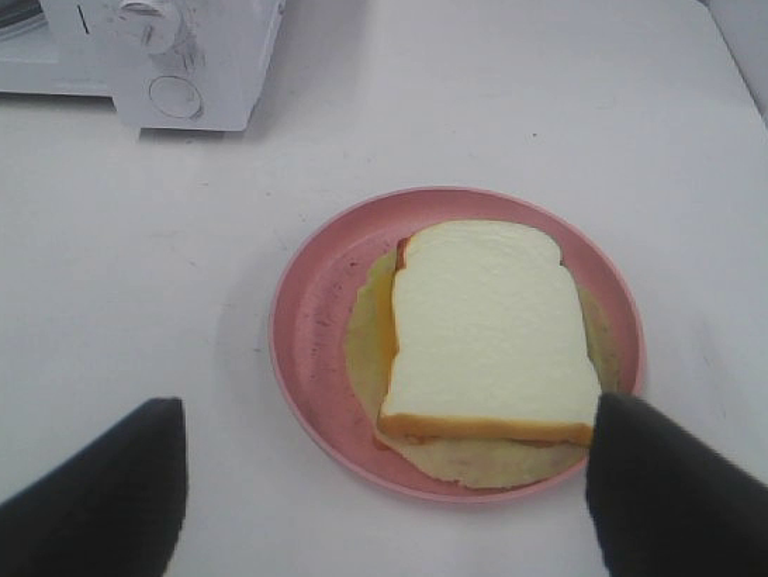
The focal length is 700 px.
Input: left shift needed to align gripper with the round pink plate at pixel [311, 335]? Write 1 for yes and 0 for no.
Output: 1
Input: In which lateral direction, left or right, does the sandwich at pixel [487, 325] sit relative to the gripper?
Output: right
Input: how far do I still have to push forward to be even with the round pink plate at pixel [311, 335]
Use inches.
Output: 10.7in
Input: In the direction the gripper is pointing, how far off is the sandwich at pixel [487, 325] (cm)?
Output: 22.7cm
